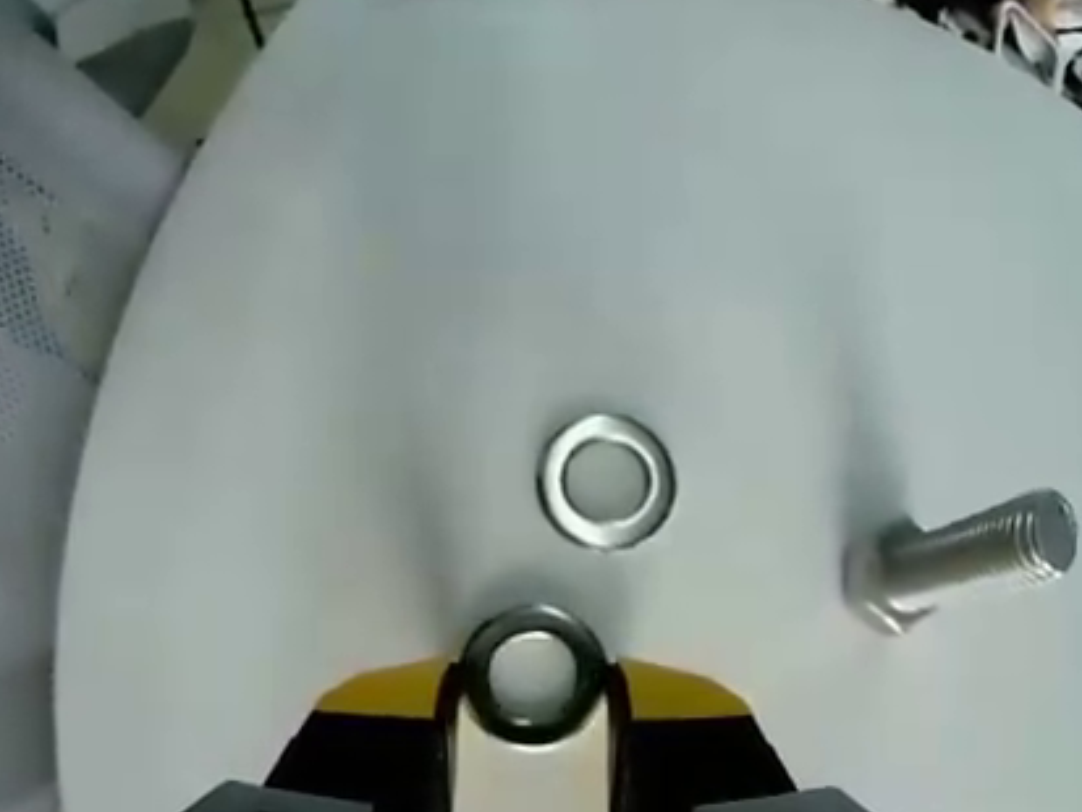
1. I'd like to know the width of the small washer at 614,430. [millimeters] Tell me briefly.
The small washer at 614,430 is roughly 35 millimeters across.
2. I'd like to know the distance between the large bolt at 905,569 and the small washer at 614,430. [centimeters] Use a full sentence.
The distance of the large bolt at 905,569 from the small washer at 614,430 is about 8.6 centimeters.
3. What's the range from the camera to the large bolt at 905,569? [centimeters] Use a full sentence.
The large bolt at 905,569 has a depth from the camera of 10.9 centimeters.
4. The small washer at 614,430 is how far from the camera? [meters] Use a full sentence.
The small washer at 614,430 lies at roughly 0.146 meters from the camera.
